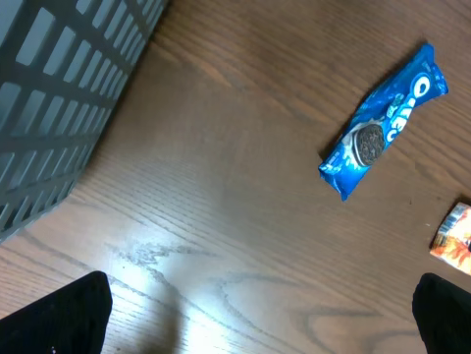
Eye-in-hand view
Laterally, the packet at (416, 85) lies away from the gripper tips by 167 mm right.
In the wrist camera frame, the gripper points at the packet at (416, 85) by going up.
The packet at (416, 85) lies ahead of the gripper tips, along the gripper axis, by 276 mm.
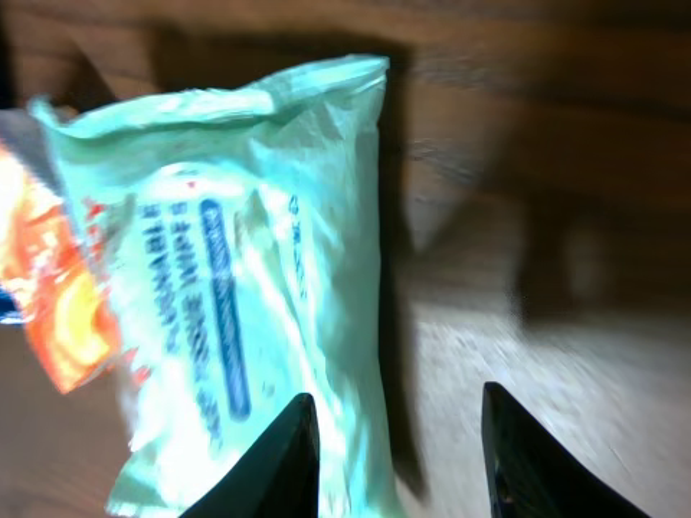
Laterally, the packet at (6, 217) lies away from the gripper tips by 103 mm left.
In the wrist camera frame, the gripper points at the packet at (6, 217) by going up.
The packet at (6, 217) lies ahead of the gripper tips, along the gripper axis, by 45 mm.
